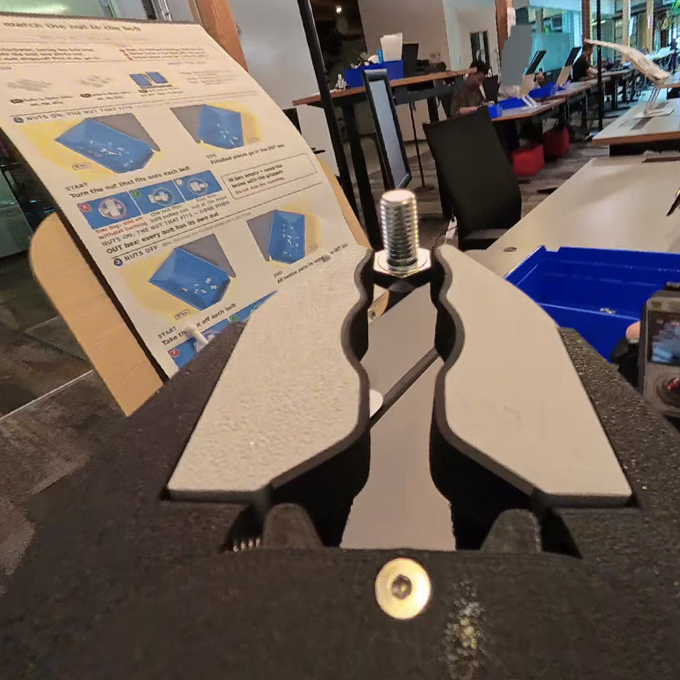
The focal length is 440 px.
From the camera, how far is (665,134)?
59.24 inches

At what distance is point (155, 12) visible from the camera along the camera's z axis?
13.106ft

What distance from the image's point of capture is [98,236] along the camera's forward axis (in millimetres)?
394

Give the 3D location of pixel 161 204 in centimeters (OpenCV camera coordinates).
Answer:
(-16.0, -13.2, 42.8)

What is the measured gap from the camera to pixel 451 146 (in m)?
1.503

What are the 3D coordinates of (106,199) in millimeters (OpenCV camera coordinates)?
(-195, -127, 402)

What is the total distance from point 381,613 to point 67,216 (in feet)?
1.372

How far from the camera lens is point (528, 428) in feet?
0.235

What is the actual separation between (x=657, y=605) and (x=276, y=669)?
4.1cm

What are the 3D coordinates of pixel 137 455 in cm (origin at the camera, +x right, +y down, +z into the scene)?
(-2.9, 1.6, 7.6)

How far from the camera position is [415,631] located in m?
0.050

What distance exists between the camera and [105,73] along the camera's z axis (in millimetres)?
447

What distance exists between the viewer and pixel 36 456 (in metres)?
2.137

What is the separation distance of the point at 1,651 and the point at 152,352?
371mm

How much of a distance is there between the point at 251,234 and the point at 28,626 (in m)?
0.447

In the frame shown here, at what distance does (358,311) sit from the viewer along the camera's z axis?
0.099m
